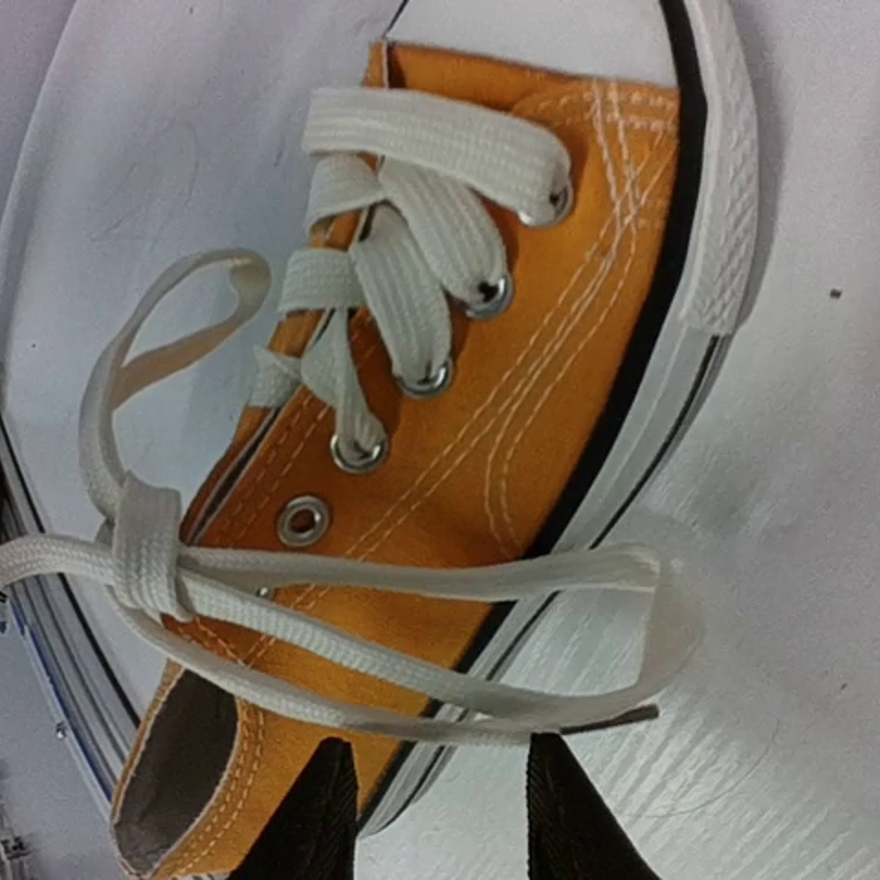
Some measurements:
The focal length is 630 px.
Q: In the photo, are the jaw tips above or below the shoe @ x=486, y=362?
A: below
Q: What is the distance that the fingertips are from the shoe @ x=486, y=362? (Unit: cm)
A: 6
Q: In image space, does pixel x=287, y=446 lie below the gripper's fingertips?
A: no
